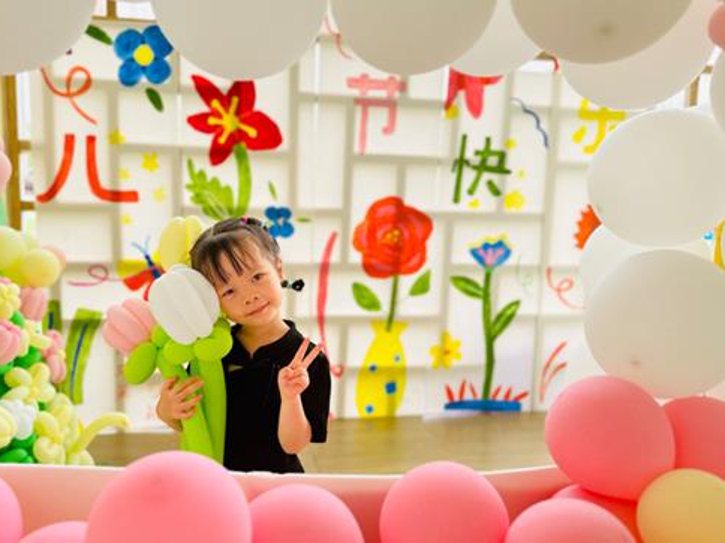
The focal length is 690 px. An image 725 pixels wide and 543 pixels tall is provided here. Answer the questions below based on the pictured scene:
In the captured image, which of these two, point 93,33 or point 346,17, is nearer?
point 346,17

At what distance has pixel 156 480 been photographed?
0.67m

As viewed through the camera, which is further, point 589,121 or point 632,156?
point 589,121

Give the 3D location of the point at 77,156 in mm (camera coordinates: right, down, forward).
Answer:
(-1316, -532, 3126)

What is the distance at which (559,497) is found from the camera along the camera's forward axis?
91 cm

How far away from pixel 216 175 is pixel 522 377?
76.2 inches

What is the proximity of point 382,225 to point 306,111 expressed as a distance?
26.8 inches

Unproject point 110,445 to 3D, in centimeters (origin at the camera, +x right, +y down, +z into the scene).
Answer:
(-115, 79, 311)

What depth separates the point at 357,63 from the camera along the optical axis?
11.0ft

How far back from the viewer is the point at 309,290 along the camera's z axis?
3468 millimetres

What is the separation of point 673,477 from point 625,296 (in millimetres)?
222

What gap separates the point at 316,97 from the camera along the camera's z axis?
3331mm

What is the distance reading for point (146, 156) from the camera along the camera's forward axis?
126 inches

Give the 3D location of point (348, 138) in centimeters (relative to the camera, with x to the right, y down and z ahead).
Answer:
(-7, -66, 340)

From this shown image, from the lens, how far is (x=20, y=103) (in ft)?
10.1

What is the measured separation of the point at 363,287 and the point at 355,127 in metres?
0.80

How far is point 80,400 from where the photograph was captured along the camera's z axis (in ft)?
10.6

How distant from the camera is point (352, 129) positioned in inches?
134

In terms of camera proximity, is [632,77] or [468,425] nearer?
[632,77]

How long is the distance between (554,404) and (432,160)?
2680mm

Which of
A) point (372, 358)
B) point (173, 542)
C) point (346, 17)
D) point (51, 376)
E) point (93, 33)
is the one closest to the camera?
point (173, 542)

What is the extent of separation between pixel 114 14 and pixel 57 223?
0.99 meters

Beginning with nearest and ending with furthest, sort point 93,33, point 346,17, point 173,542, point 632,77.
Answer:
point 173,542, point 346,17, point 632,77, point 93,33
